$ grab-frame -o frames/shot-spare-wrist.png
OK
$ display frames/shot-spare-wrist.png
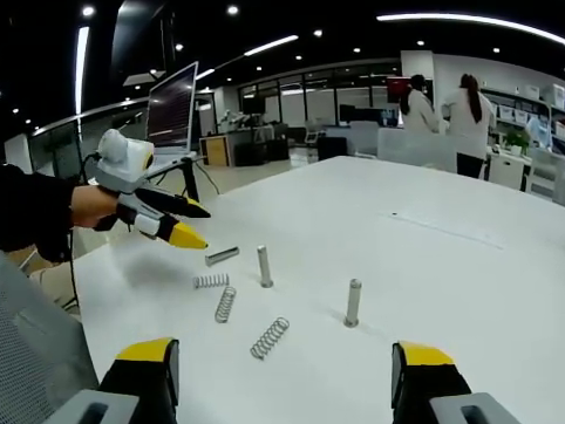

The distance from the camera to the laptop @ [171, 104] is 2 feet.
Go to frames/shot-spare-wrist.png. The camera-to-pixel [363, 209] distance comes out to 2 feet.
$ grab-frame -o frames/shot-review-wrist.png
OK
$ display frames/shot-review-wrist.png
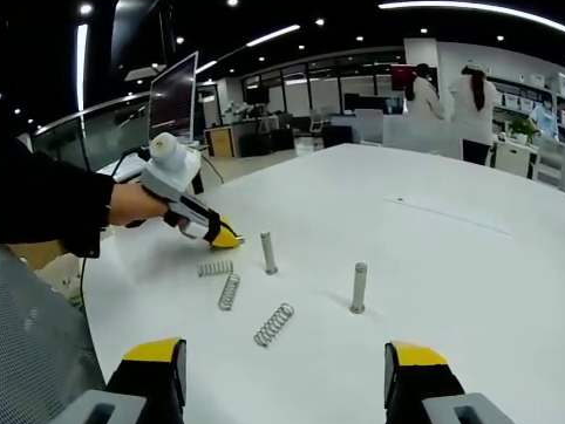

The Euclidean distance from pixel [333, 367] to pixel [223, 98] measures 22 feet.
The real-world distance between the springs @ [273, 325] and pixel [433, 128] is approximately 4 feet.
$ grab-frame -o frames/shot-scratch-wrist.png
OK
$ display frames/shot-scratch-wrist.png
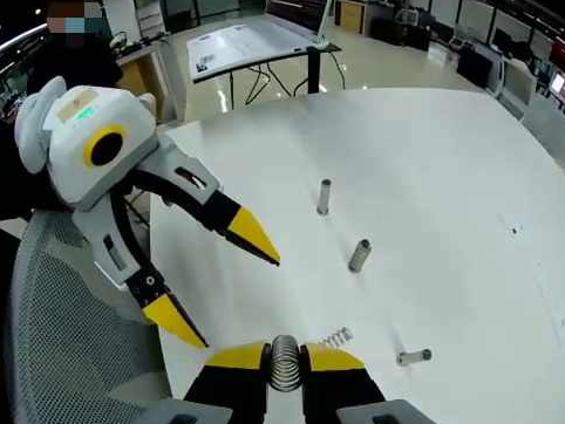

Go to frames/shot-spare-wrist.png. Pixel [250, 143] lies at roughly 17 feet from the camera.
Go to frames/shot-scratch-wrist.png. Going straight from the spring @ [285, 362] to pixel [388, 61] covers 13 feet.
